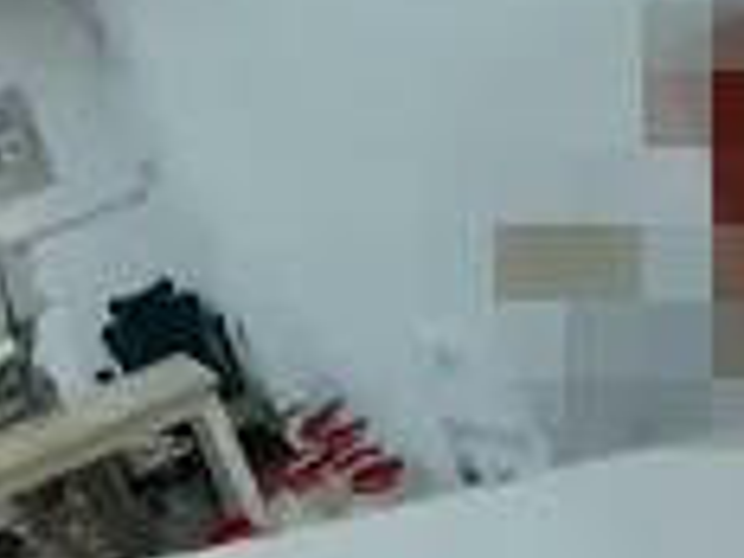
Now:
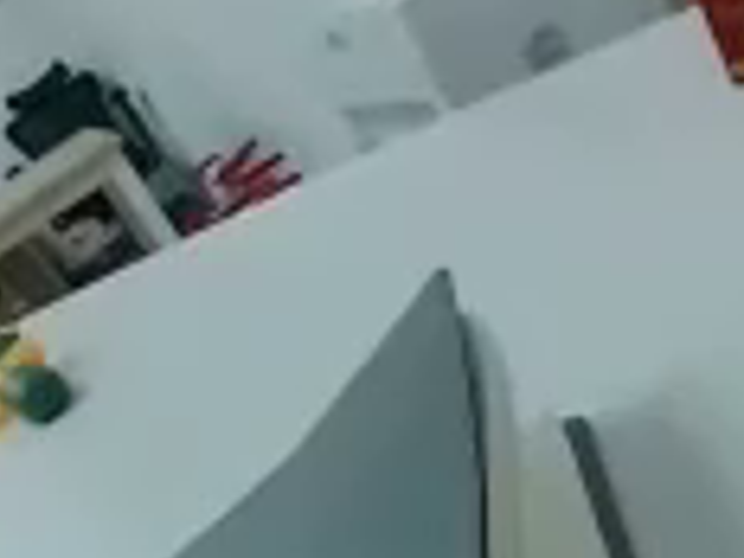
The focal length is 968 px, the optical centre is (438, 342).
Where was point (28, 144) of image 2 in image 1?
[123, 354]
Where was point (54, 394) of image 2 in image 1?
out of view
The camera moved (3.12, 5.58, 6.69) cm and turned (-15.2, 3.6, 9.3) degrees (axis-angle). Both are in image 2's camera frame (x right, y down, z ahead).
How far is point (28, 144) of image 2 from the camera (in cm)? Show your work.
Match in image 1: (123, 354)
Lens distortion: too large to triangulate
Depth by eye ≈ 447.6 cm
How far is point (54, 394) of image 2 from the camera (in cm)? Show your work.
Match in image 1: out of view, so can't triangulate
Depth by eye ≈ 58.9 cm
